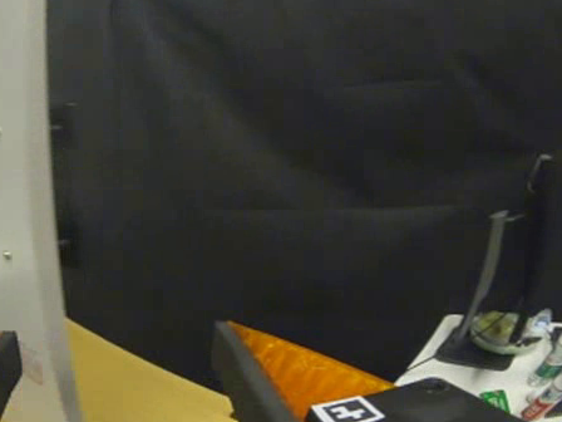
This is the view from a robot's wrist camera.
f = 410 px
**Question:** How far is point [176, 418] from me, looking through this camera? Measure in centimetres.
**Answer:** About 58.2 cm.

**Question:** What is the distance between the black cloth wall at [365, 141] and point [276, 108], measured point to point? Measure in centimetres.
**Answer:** About 27.1 cm.

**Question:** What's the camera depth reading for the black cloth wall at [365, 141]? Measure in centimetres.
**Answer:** About 108.5 cm.

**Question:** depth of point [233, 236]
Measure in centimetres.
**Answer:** About 121.3 cm.

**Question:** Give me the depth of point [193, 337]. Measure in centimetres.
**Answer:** About 130.0 cm.

